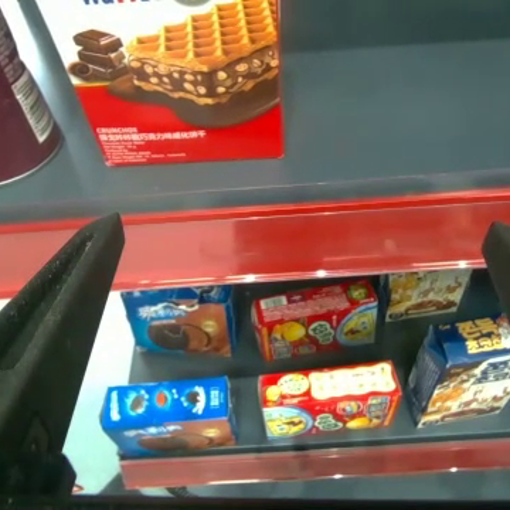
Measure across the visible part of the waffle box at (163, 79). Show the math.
True size ≈ 9.2 cm
Endpoints: (72, 83), (277, 76)
Size in the image = sqrt((277 - 72)^2 + (83 - 76)^2) = 205 px
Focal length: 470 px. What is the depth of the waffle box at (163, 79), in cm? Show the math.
Depth = focal length * true size / size in the image = 470 * 9.2 / 205 = 21.1 cm
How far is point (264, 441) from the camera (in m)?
0.52
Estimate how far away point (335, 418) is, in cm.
50.6
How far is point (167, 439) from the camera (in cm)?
49.9
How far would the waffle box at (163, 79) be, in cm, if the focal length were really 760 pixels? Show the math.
Depth = focal length * true size / size in the image = 760 * 9.2 / 205 = 34.1 cm
